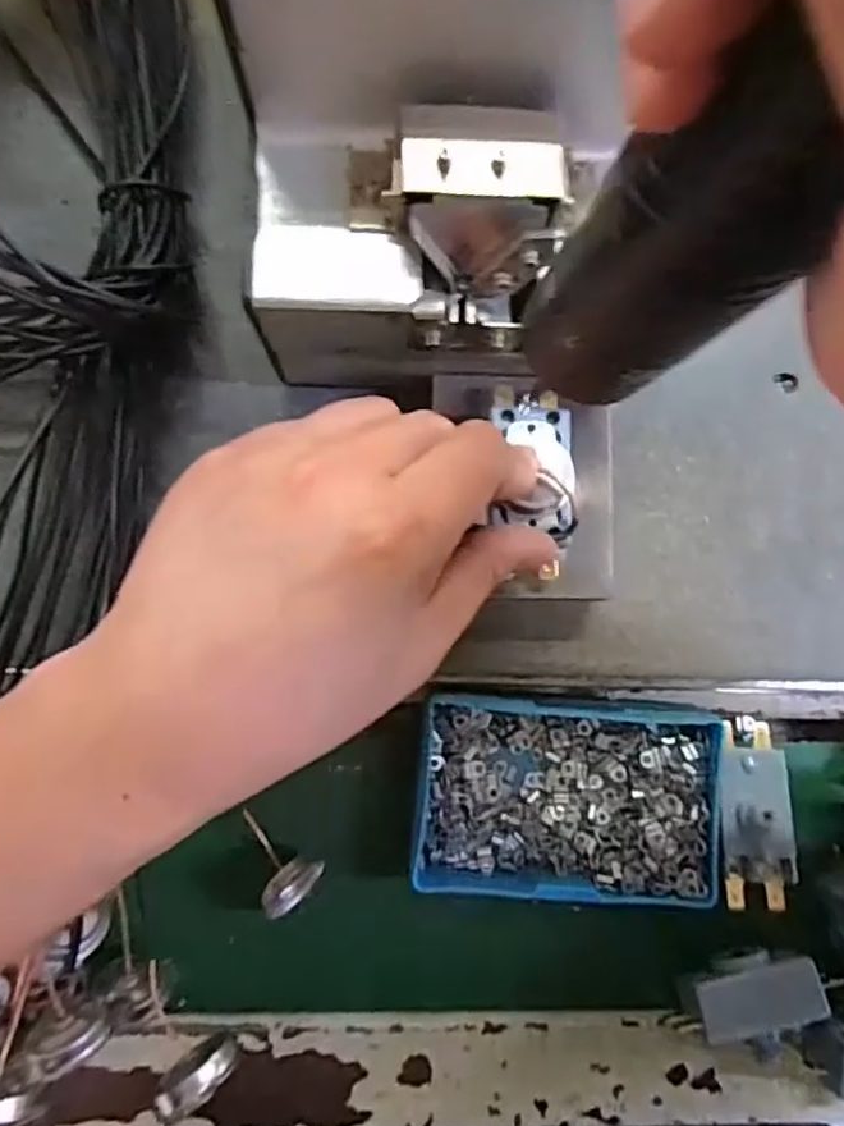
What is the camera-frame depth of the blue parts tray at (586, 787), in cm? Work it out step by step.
Edges: (415, 791), (718, 812)
Physical span across the view ≈ 11.6 cm
Apparent span = √((718 - 415)² + (812 - 791)²) = 304 px
Focal length ≈ 780 px
Depth = focal length · physical span / apparent span = 780 · 11.6 / 304 = 29.8 cm
